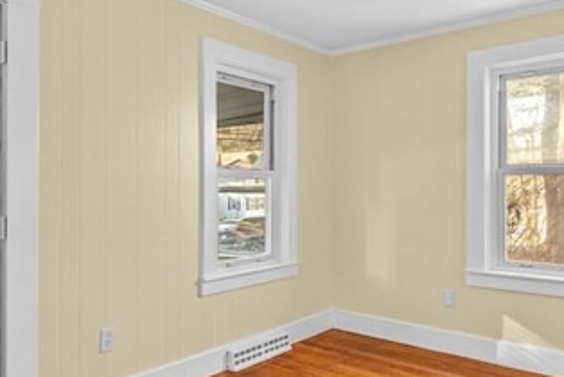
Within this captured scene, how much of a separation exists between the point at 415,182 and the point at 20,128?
282 cm

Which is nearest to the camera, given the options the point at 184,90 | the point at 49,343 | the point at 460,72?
the point at 49,343

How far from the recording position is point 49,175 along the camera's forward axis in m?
2.48

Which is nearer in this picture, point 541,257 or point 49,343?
point 49,343

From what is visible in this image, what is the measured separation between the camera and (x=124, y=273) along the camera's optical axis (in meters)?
2.86

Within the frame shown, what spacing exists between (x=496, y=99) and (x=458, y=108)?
9.8 inches

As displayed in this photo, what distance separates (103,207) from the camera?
2.74 m

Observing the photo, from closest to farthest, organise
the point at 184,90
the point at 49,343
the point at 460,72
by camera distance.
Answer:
1. the point at 49,343
2. the point at 184,90
3. the point at 460,72

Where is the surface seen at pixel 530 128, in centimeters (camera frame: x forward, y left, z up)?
(372, -166, 41)

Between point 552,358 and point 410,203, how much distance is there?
135 cm

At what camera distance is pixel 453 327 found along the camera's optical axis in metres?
3.94

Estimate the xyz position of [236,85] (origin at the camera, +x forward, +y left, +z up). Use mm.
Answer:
(3788, 340, 744)

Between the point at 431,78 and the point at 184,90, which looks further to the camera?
the point at 431,78

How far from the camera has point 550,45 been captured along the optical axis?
351cm

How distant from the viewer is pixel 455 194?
3.91 m

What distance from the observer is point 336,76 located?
180 inches

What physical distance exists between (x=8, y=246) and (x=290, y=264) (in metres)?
2.22

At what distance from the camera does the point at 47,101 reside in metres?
2.47

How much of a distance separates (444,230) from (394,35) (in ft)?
5.00

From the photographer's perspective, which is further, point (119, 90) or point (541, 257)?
point (541, 257)

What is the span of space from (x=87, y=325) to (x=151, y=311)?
0.43m

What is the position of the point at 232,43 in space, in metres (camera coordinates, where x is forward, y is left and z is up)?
(3.59, 0.35, 0.99)

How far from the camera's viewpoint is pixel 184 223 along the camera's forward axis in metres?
3.25
